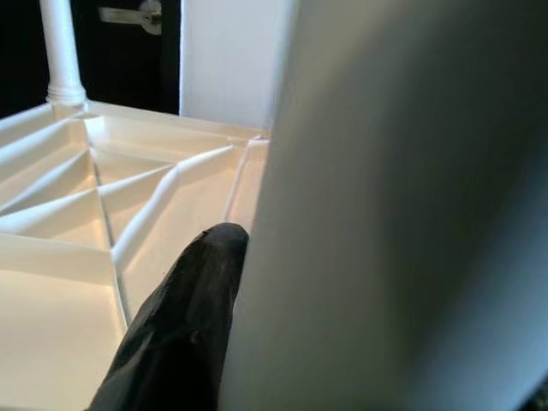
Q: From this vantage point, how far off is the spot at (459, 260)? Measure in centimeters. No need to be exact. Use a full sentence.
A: The spot at (459, 260) lies at roughly 8 cm from the camera.
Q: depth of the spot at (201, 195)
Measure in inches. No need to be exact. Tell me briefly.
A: The depth of the spot at (201, 195) is 15 in.
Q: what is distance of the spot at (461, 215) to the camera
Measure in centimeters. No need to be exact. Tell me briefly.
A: The spot at (461, 215) sits 9 cm from the camera.
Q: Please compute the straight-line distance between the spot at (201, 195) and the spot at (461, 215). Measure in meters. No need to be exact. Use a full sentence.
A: In the real scene, the spot at (201, 195) and the spot at (461, 215) are separated by 0.31 m, point to point.
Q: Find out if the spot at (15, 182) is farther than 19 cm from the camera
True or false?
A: true
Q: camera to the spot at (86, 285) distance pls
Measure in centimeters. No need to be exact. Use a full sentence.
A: Measured from the camera, the spot at (86, 285) is 25 cm away.
